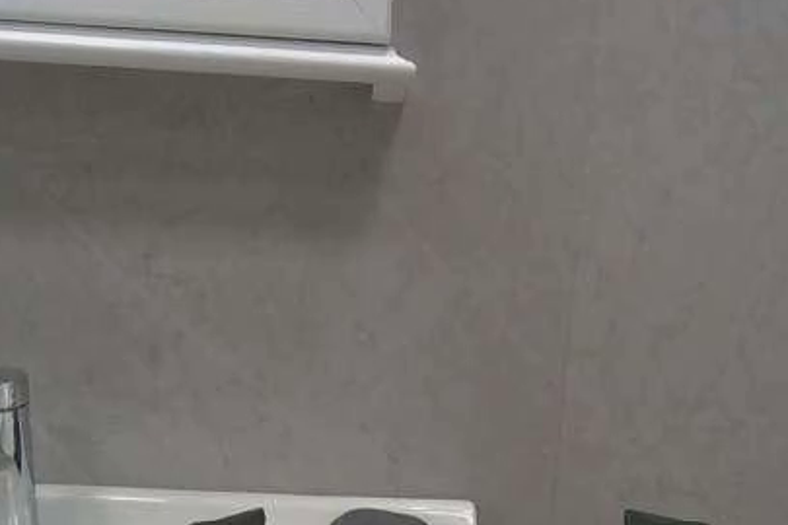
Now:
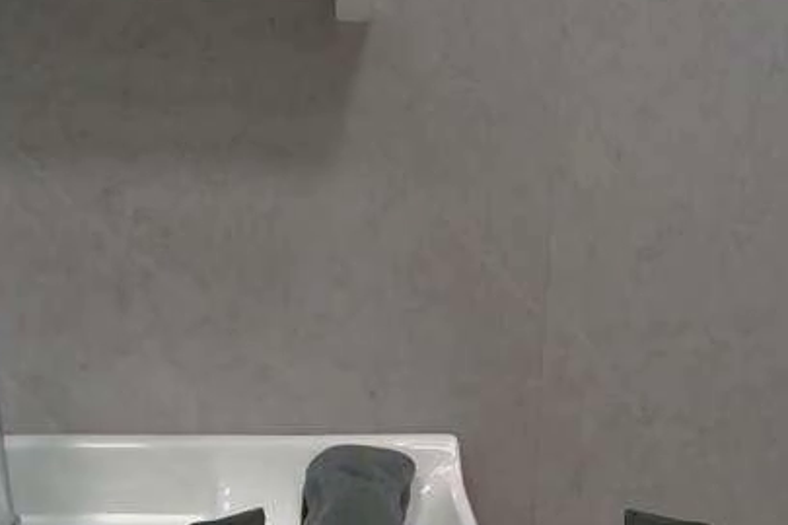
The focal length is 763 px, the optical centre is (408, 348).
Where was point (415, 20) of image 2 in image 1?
[447, 102]
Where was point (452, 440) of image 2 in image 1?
[469, 507]
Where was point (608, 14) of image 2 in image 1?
[633, 101]
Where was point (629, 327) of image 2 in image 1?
[647, 402]
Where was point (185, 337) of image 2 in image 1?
[214, 396]
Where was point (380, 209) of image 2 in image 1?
[407, 280]
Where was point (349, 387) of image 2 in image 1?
[370, 451]
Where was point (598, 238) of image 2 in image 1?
[618, 314]
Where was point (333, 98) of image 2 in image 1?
[366, 174]
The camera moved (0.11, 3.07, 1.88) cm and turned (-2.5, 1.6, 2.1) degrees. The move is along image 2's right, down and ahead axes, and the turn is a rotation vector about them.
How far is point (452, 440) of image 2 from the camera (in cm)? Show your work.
Match in image 1: (469, 507)
Lens distortion: small
Without the rotation = (469, 507) rotated by (2.5, -1.6, -2.1) degrees = (452, 470)
Parallax in y = 470 - 440 = 30 px
Pixels from centre = 470 - 348 = 122 px
Depth = (focal length * move down - pixels from centre * move ahead) / parallax = (763 * 3.07 - 122 * 1.88) / 30 = (2342.41 - 229.36) / 30 = 2113.05 / 30 = 70.4 cm
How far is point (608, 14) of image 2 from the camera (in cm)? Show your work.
Match in image 1: (633, 101)
Lens distortion: small
Without the rotation = (633, 101) rotated by (2.5, -1.6, -2.1) degrees = (603, 58)
Parallax in y = 58 - 14 = 44 px
Pixels from centre = 58 - 348 = -290 px
Depth = (focal length * move down - pixels from centre * move ahead) / parallax = (763 * 3.07 - (-290) * 1.88) / 44 = (2342.41 - (-545.2)) / 44 = 2887.61 / 44 = 65.6 cm
